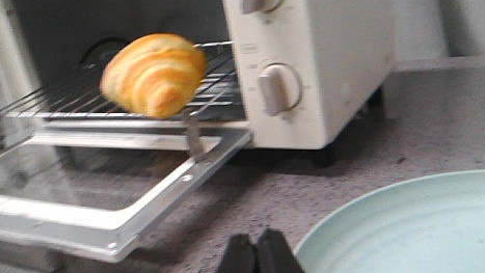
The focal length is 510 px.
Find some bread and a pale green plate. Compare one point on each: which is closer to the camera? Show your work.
Bread: at (152, 78), depth ≈ 37.5 cm
Pale green plate: at (457, 272), depth ≈ 25.7 cm
Compare the depths: 25.7 < 37.5
Answer: pale green plate
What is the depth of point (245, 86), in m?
0.40
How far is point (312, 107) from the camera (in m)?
0.38
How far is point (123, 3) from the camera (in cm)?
61.1
